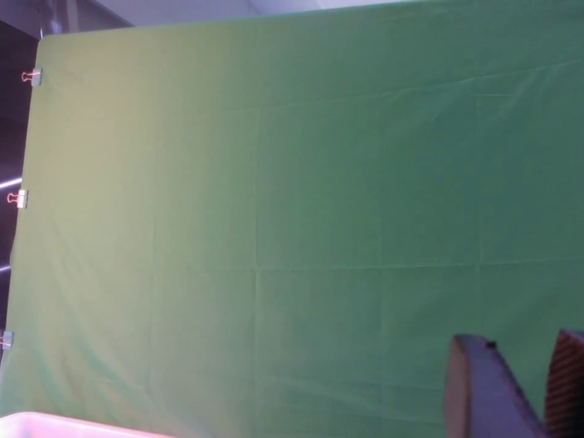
For this photo, is the point at (129, 45) or the green cloth at (314, 212) closer to the camera?

green cloth at (314, 212)

Which of the point at (45, 148) and the point at (455, 173) is the camera farther from?

point at (45, 148)

Can you estimate how far the point at (228, 208) is from the green cloth at (314, 212) (cm)? Just the number.

14.0

Which sits further from the lens, the point at (228, 208) or the point at (456, 215)?

point at (228, 208)

